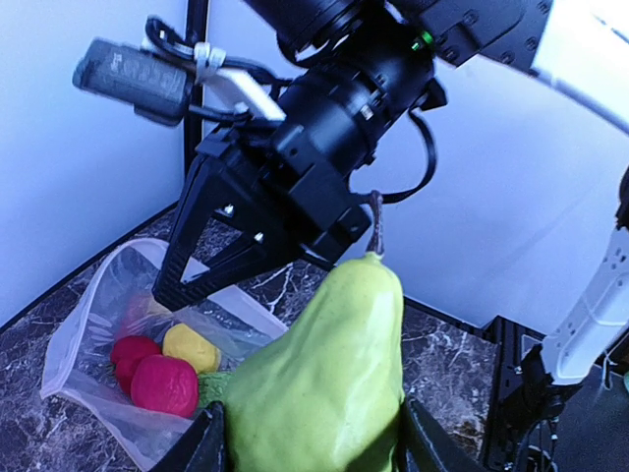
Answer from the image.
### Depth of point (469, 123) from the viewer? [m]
I'd estimate 0.454m.

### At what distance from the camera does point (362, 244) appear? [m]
About 0.655m.

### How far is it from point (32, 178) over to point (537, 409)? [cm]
Around 77.4cm.

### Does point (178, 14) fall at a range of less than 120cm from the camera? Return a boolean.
True

